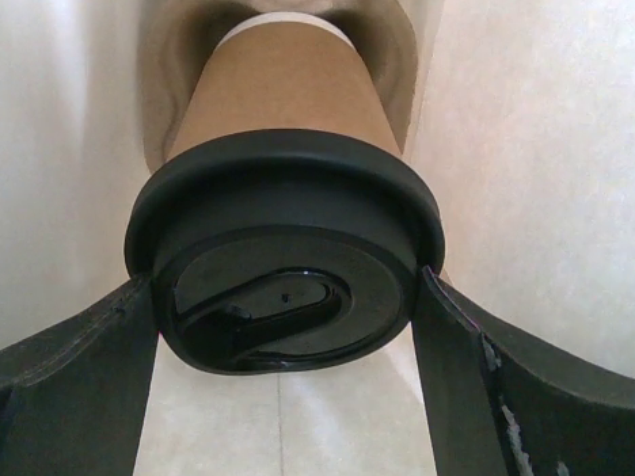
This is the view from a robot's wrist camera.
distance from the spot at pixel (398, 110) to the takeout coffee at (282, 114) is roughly 0.111 m
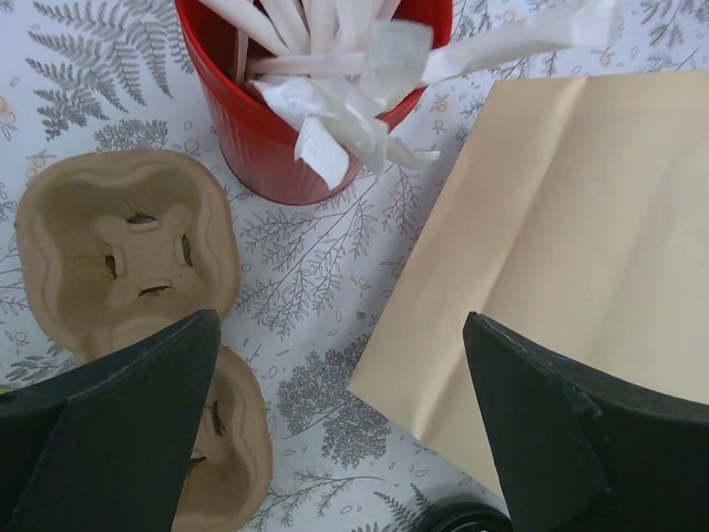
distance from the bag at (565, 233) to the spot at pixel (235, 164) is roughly 0.190 m
